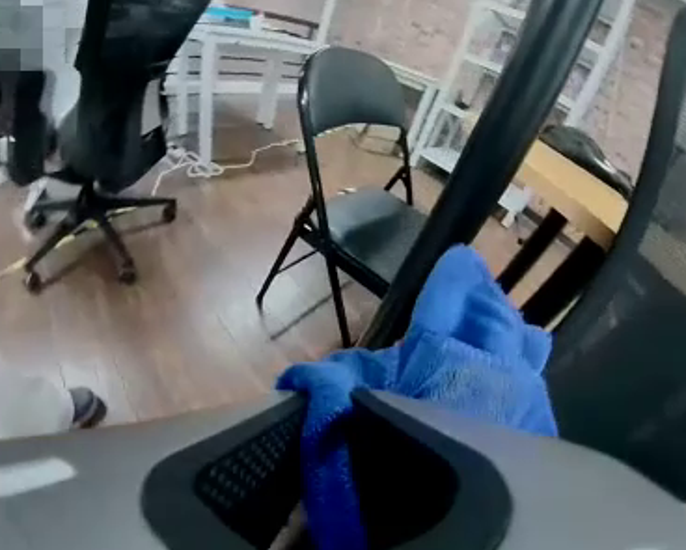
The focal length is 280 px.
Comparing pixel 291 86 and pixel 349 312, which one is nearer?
pixel 349 312

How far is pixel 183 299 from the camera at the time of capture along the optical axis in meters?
0.852

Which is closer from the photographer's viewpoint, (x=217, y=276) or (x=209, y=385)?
(x=209, y=385)

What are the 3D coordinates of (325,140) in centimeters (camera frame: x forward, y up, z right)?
(208.7, 106.6, -13.7)

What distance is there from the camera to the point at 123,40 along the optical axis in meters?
0.384

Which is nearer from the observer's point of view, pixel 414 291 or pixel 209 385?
pixel 414 291

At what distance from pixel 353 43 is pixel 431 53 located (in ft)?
3.236

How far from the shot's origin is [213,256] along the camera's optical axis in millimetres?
1009

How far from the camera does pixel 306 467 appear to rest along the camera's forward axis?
98 mm

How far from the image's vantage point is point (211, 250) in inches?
40.35

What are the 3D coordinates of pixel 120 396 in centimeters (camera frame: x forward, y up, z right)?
(59.2, -32.6, -57.6)

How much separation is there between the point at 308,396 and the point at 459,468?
0.196ft

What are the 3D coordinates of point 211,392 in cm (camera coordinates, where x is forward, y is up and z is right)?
(69.4, -32.2, -35.1)

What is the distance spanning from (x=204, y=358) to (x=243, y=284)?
0.306 m

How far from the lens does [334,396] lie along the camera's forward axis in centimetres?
10.2

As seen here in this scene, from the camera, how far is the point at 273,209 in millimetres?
1309

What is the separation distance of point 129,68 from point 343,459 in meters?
0.821

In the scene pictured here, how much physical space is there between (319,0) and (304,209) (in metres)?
3.442

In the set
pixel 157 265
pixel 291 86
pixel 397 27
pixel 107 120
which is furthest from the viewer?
pixel 291 86

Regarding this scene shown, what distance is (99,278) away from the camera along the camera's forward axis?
77.7 cm

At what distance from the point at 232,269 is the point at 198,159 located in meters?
0.859

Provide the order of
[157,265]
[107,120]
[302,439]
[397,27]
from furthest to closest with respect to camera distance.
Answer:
[397,27], [157,265], [107,120], [302,439]

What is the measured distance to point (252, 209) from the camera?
49.78 inches
